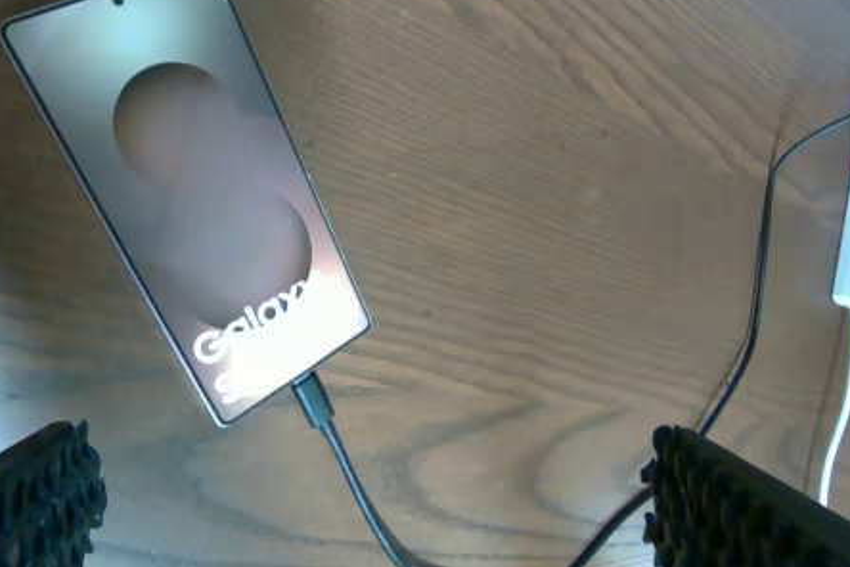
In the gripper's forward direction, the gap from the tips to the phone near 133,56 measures 15.1 centimeters.
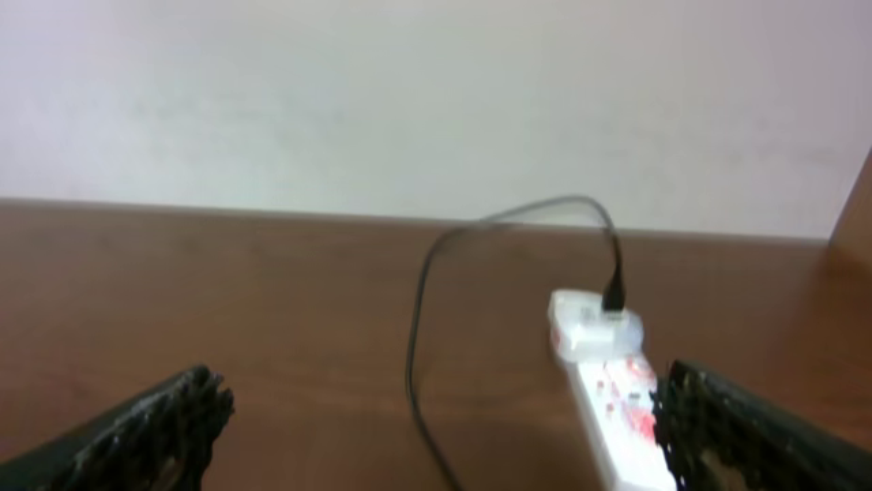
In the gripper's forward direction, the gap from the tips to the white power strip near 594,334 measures 21.7 centimeters.
